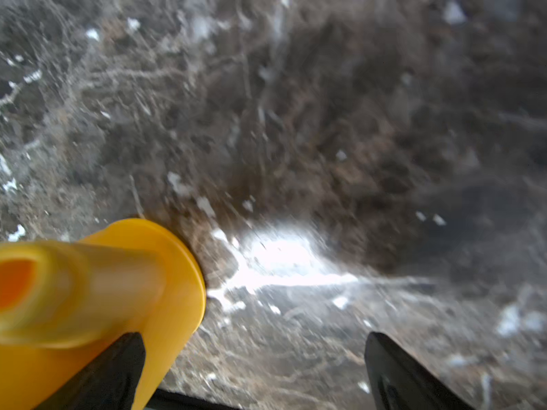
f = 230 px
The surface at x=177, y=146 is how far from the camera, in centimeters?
I'd estimate 13.4 cm.
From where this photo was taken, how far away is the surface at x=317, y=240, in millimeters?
Its depth is about 133 mm.
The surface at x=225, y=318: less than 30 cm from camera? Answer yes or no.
yes
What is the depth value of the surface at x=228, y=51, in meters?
Roughly 0.116 m.
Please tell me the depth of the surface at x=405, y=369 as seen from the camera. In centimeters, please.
7.5 cm or so.
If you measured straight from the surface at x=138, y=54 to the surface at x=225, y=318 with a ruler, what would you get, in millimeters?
About 165 mm, straight-line.
